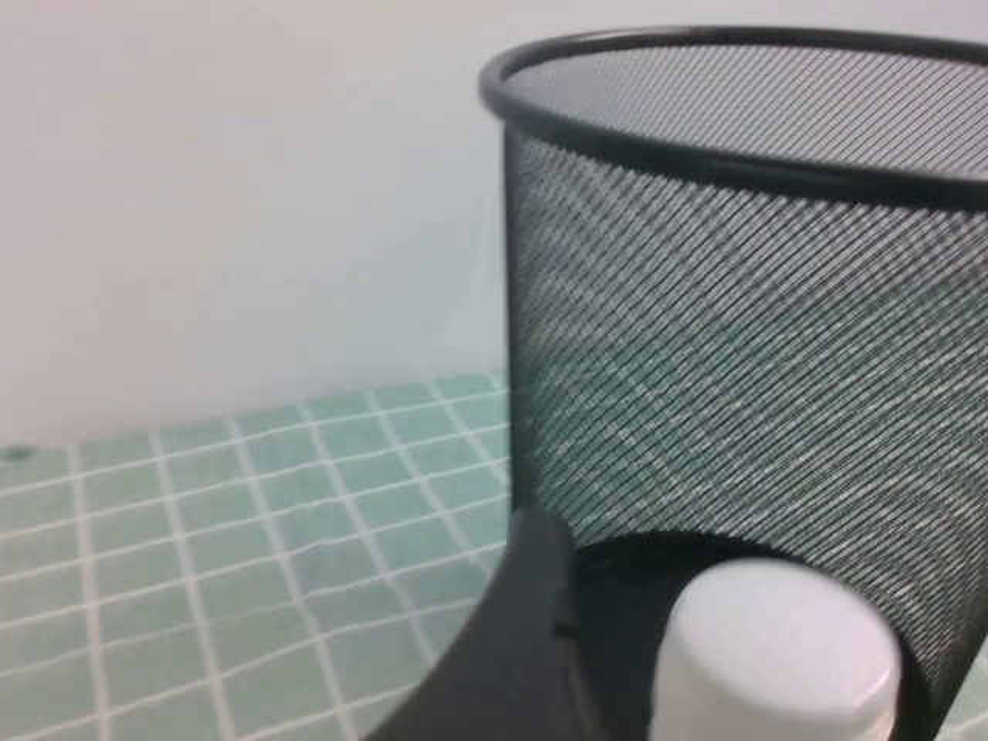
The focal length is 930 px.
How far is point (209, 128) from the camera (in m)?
0.560
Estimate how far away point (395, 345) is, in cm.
67.9
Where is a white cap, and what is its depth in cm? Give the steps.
Location: (774, 652)
Endpoints: (661, 649), (897, 649)
Apparent size = 897 - 661 = 236 px
True size ~ 4.0 cm
Distance = focal length * true size / apparent size = 930 * 4.0 / 236 = 15.8 cm
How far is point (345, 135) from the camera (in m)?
0.591
